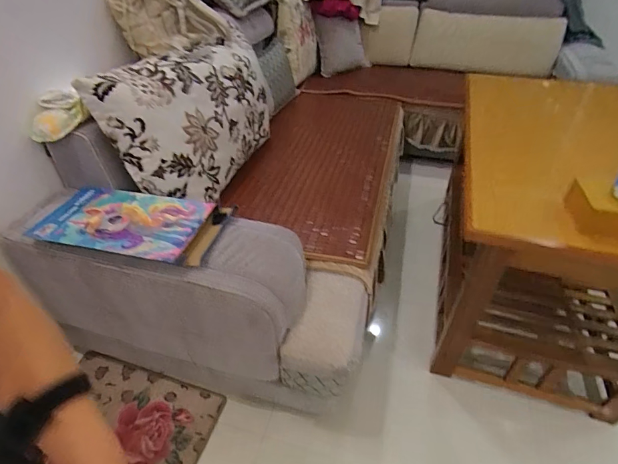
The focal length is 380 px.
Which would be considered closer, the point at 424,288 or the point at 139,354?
the point at 139,354

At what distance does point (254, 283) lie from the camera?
92.9 cm

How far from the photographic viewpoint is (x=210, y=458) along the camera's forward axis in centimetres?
115.6

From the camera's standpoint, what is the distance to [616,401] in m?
1.189

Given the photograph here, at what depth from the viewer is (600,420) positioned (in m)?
1.241

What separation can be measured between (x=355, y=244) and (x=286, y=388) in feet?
1.727

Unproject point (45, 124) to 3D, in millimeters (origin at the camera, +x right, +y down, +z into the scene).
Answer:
(-791, -321, 1099)

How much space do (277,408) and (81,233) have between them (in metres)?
0.825

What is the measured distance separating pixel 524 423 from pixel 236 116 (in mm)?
1551

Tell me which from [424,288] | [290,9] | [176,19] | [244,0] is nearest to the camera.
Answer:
[176,19]

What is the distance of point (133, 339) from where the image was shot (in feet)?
3.853

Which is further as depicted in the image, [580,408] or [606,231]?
[580,408]

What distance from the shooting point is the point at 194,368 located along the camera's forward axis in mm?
1186

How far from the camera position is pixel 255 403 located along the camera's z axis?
1268 mm

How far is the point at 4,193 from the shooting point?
115.3 cm

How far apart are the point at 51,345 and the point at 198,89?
115.3 cm

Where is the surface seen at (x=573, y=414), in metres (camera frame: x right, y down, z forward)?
(0.885, 0.611, 1.283)

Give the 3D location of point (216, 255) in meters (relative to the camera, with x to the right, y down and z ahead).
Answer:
(-0.240, 0.062, 0.963)

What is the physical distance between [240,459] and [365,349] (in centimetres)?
59.1

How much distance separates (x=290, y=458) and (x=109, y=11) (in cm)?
165.3

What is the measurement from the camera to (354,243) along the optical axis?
1.311 metres

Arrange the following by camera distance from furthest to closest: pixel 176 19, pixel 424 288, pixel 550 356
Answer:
pixel 424 288 > pixel 176 19 > pixel 550 356

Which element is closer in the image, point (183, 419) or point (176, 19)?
point (183, 419)
